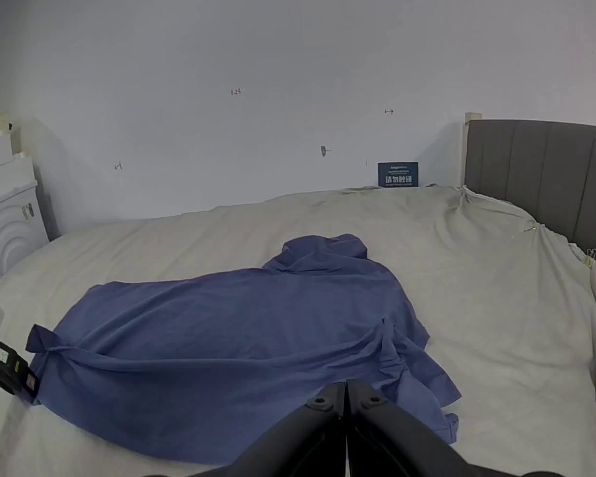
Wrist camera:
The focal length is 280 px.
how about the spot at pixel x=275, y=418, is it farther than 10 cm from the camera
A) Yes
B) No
A
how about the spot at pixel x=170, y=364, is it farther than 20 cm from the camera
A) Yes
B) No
A
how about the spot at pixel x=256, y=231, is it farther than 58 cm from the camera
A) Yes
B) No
A
